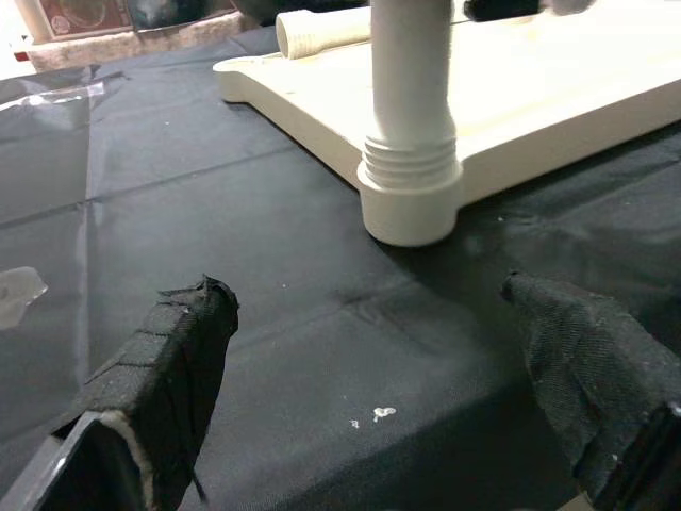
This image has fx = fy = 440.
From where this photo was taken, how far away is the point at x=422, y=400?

Around 15.7 cm.

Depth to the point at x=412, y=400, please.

Around 15.7 cm.

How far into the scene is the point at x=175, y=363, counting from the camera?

Around 7.0 cm.

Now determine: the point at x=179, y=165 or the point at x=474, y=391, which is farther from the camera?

The point at x=179, y=165.

